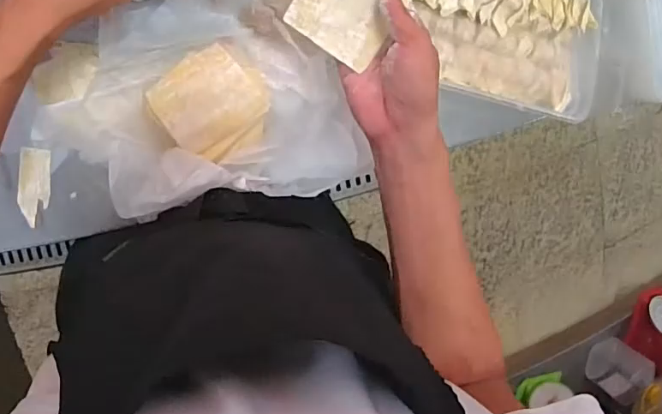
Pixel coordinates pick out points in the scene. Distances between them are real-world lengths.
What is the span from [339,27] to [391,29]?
1.88 inches

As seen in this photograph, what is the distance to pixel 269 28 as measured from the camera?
0.476 meters

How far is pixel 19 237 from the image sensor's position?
48.4 cm

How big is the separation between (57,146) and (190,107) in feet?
0.478

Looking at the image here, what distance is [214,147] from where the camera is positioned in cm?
47.5

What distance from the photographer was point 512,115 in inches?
22.94

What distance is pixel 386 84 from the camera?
379 millimetres

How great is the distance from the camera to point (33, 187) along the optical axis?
47.0cm

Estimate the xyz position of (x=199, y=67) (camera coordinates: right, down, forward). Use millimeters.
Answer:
(-117, -126, 452)

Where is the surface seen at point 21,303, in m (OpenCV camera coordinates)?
(-0.897, 0.328, 1.366)

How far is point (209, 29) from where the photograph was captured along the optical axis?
0.471 metres

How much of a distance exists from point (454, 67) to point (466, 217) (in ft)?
3.965

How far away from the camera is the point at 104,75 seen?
44.9 cm

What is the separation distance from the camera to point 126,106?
459 millimetres

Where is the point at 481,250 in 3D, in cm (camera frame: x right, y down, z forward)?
(50.4, 15.7, 171.4)
